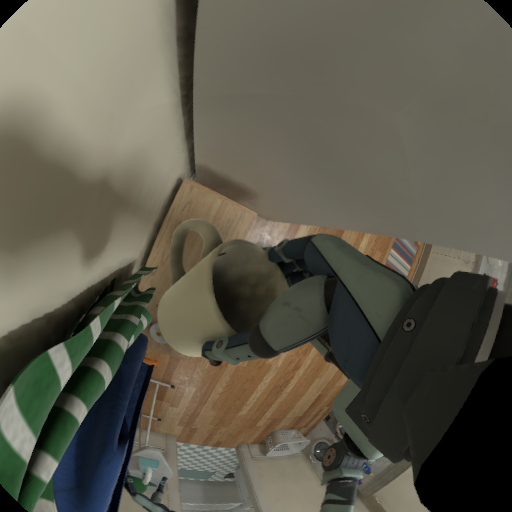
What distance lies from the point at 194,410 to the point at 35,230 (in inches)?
89.05

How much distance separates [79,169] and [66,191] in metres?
0.027

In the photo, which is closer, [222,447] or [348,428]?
[348,428]

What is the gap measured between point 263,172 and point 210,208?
0.990 ft

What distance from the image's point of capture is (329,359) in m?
0.779

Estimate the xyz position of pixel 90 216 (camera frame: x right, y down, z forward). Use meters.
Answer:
(-0.230, -0.055, 0.220)

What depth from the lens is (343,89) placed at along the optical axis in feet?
0.497

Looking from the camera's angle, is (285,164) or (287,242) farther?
(285,164)

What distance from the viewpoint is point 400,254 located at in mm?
1968

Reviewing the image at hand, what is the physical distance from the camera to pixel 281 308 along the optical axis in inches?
3.25

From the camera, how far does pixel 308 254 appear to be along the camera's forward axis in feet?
0.349

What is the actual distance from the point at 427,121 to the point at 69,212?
0.392 m

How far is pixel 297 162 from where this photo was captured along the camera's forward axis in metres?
0.384

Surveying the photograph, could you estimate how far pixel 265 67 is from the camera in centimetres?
16.5

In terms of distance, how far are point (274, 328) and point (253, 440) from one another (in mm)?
3096

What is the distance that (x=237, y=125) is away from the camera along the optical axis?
335 millimetres

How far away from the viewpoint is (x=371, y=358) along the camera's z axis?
4.9cm

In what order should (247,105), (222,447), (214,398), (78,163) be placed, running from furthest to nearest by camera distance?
(222,447) → (214,398) → (247,105) → (78,163)

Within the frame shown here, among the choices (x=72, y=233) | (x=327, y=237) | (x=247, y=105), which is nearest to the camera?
(x=327, y=237)

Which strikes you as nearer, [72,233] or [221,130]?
[72,233]

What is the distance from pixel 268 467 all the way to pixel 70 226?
3166 mm

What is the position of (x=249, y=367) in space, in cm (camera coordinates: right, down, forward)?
(-5.9, 101.3, 169.0)

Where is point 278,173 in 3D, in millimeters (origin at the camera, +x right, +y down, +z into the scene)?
(57, -209, 494)
